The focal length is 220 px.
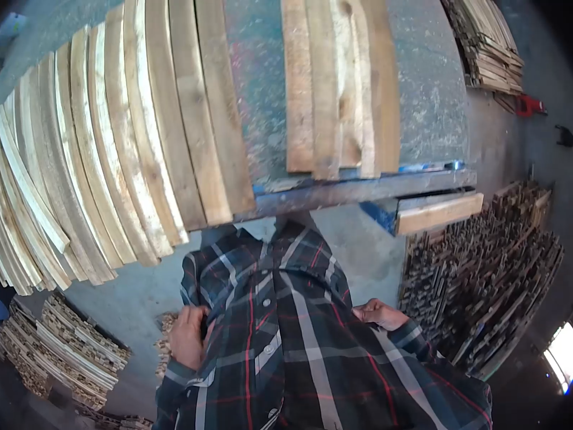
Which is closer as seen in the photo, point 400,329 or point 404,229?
point 400,329

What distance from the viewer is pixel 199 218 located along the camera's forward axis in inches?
14.76

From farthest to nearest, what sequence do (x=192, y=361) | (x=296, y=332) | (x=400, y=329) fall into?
1. (x=400, y=329)
2. (x=192, y=361)
3. (x=296, y=332)

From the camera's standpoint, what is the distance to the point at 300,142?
14.15 inches

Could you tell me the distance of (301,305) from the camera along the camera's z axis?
27.0 centimetres

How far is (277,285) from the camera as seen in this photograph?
322mm

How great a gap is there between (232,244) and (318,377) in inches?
16.53

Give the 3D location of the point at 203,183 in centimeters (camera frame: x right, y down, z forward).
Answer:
(-14.0, -5.4, 35.4)

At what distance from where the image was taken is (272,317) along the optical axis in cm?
24.9

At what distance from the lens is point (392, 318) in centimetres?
33.9

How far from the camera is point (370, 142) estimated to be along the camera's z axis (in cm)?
37.5

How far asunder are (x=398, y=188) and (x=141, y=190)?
0.526 m

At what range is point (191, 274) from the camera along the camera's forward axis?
454 millimetres

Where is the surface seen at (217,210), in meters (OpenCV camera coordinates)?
(-0.120, -0.008, 0.374)

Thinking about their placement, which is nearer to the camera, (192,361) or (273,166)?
(192,361)

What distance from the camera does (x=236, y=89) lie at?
326mm

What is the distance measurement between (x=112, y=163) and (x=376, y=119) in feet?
1.618

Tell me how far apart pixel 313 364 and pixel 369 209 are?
51.2cm

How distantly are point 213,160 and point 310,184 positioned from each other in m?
0.180

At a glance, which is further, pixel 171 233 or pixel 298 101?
pixel 171 233

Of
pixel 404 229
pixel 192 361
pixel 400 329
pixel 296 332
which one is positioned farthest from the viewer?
pixel 404 229

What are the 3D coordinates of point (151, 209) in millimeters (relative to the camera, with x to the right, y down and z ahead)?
(-245, -12, 349)

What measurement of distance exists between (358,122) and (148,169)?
38.0cm
